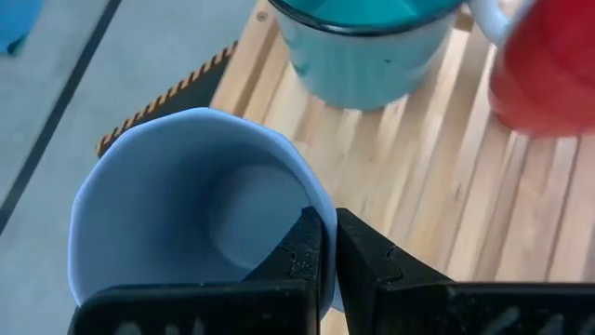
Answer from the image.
the spot at column 444, row 101 z-depth	23 cm
the spot at column 117, row 36 behind the spot at column 321, row 262 (depth)	120 cm
foreground pick, the spot at column 561, row 167 vs the spot at column 29, row 162	the spot at column 561, row 167
the spot at column 388, row 137 depth value	23 cm
measured depth of the spot at column 348, row 21	22 cm
